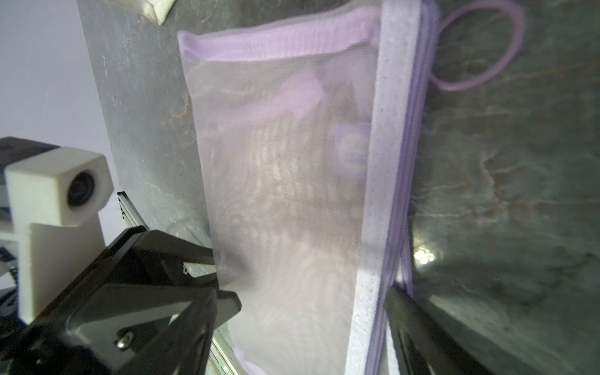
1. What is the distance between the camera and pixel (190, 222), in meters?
It's 0.259 m away.
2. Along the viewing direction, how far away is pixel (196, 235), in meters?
Roughly 0.254 m.
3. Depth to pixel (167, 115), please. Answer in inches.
It's roughly 9.1 in from the lens.
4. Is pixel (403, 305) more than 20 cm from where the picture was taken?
no
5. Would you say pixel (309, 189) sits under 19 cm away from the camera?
yes
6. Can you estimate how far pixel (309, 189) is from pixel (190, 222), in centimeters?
Just about 21.0 cm.
